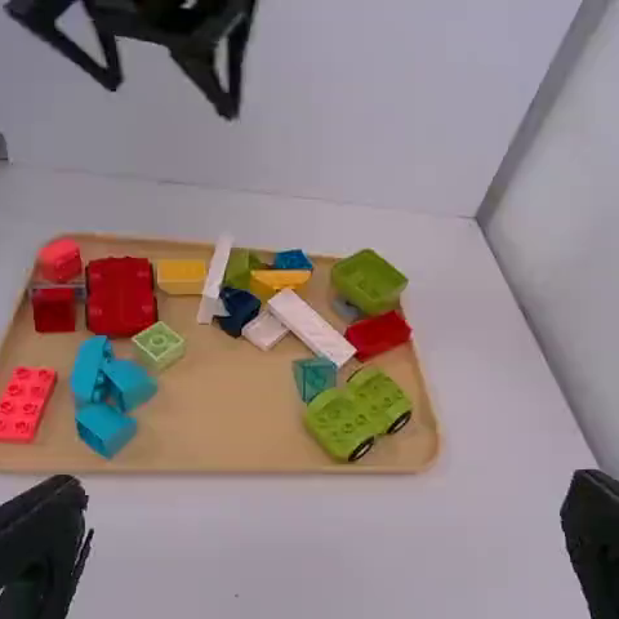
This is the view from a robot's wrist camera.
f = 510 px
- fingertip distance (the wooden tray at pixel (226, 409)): 359 mm
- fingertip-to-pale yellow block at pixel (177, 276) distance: 442 mm
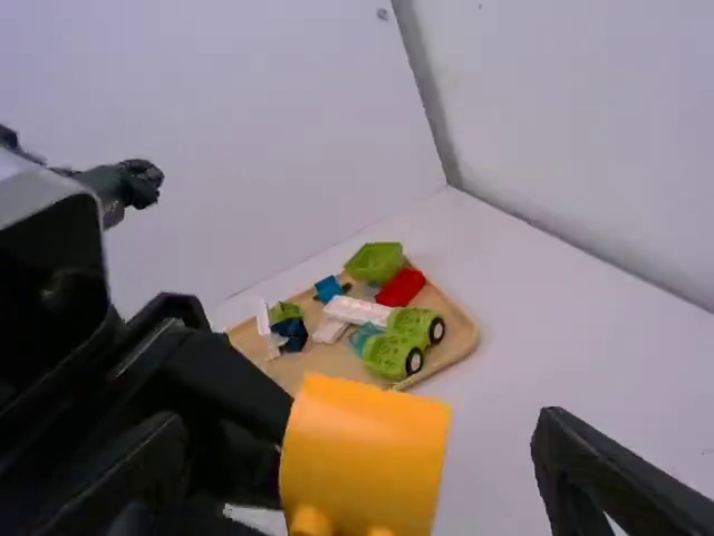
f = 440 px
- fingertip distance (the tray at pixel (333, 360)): 435 mm
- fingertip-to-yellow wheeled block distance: 11 mm
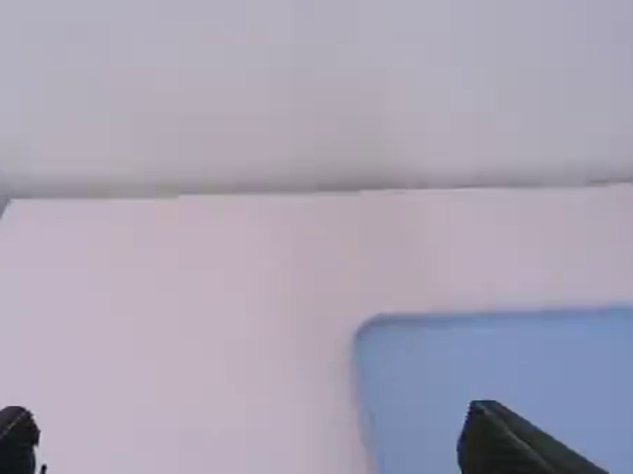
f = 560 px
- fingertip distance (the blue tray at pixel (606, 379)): 418 mm
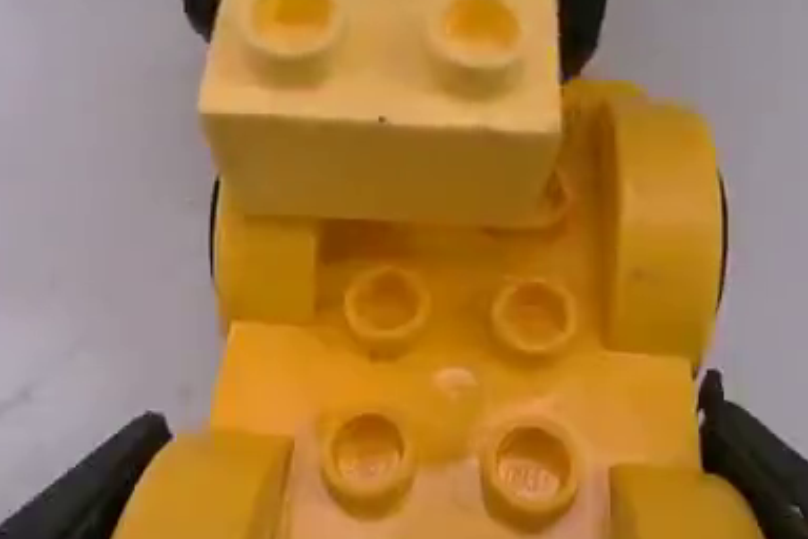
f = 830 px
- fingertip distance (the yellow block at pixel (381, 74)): 47 mm
